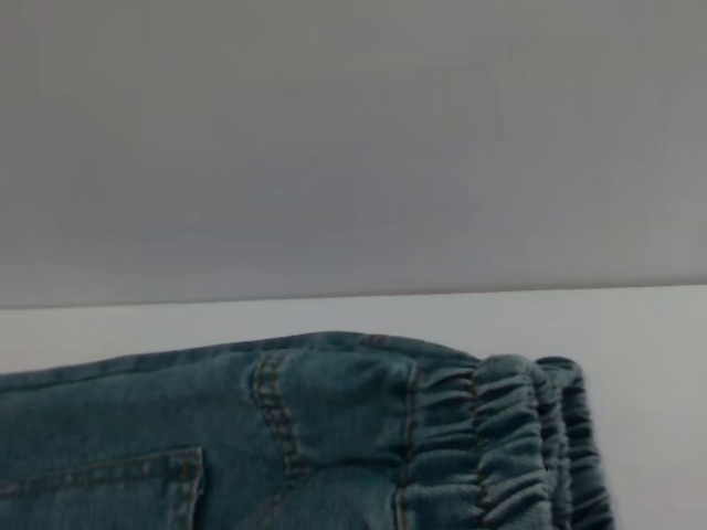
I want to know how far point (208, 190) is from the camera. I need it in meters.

Its depth is about 0.357 meters.

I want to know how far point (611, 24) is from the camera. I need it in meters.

Its depth is about 0.269 meters.

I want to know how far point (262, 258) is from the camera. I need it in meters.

Its depth is about 0.385 meters.

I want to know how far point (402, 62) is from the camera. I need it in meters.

Its depth is about 0.290 meters.

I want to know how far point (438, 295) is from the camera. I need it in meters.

Its depth is about 0.378 meters.

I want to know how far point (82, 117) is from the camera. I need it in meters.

Its depth is about 0.339 meters.

